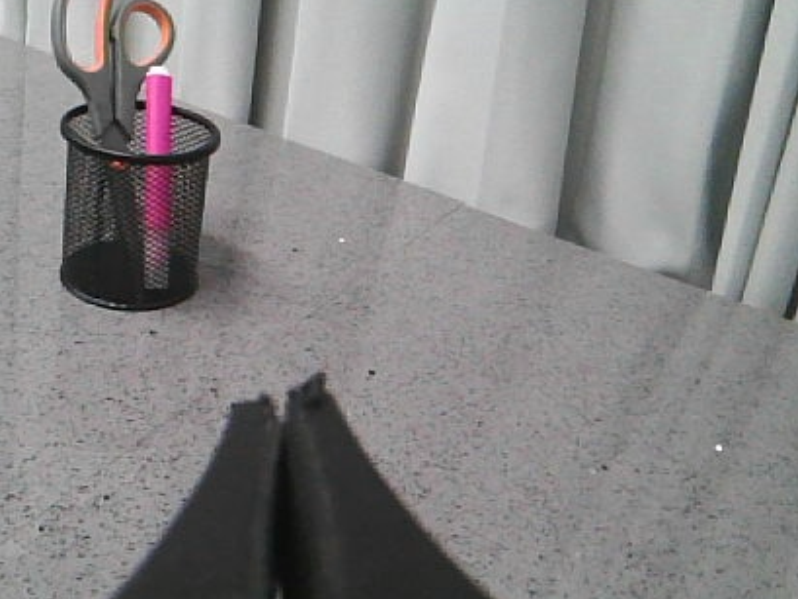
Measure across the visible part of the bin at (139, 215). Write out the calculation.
Physical size ≈ 12.3 cm
Opposite edges: (140, 106), (140, 309)
Apparent size = 309 - 106 = 203 px
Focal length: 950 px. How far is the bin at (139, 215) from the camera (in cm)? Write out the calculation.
Depth = focal length * physical size / apparent size = 950 * 12.3 / 203 = 57.6 cm
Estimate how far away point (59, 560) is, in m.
0.372
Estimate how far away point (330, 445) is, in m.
0.097
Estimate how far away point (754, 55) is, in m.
0.625
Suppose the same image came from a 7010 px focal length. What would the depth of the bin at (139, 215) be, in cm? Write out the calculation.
Depth = focal length * physical size / apparent size = 7010 * 12.3 / 203 = 424.7 cm
